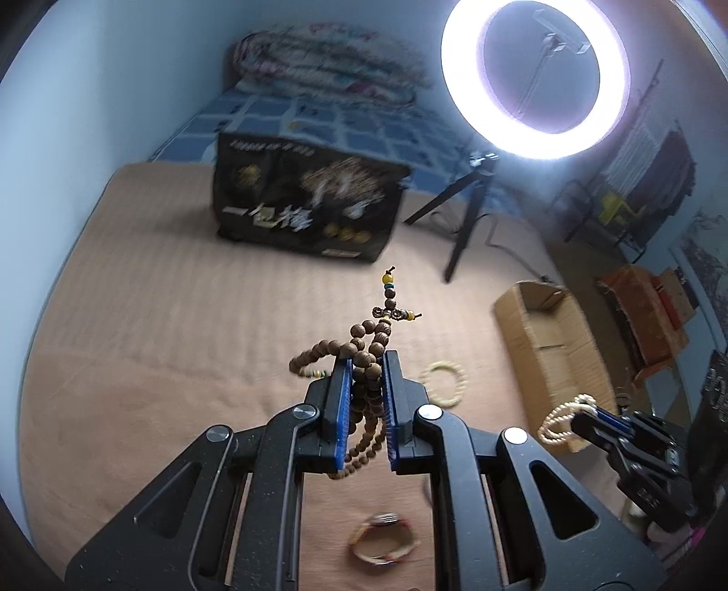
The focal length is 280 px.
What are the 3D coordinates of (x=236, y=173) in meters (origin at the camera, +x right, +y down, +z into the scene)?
(-0.152, -0.134, 0.287)

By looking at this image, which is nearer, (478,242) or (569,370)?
(569,370)

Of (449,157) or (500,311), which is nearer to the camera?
(500,311)

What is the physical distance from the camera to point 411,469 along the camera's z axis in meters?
0.067

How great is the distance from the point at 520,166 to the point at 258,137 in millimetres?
2035

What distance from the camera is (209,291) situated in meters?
0.294

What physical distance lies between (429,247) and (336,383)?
0.403m

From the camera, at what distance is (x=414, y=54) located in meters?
0.744

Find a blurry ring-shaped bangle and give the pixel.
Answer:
[381,543]

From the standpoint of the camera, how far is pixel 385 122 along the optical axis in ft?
2.858

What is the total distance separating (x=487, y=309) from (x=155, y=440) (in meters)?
0.468

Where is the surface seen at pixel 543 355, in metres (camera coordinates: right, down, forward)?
(0.288, 0.112, 0.379)

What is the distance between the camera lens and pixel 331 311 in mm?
331

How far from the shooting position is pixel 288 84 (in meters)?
0.789

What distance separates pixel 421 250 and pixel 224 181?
0.316 m

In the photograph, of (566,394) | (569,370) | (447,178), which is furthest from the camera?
(447,178)

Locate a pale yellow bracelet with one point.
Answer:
(443, 381)

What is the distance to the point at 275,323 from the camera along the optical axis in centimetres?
29.9

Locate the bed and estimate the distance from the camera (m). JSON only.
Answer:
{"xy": [159, 318], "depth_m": 0.250}

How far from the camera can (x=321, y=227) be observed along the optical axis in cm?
34.8
